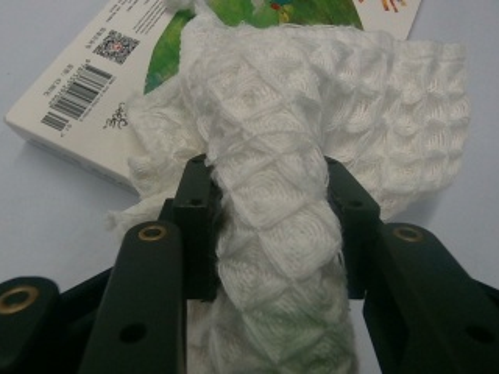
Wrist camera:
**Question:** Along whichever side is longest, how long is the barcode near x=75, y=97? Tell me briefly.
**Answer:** From one end to the other, the barcode near x=75, y=97 is roughly 2.3 centimetres.

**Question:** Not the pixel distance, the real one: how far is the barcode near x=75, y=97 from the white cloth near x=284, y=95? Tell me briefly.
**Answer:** distance from the barcode near x=75, y=97 to the white cloth near x=284, y=95 is roughly 9.0 centimetres

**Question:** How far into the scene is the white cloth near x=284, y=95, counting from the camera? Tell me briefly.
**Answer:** From the lens, the white cloth near x=284, y=95 is about 8.4 centimetres away.

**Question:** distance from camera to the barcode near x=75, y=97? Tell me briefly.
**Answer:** Looking through the camera, the barcode near x=75, y=97 is about 13.2 centimetres away.

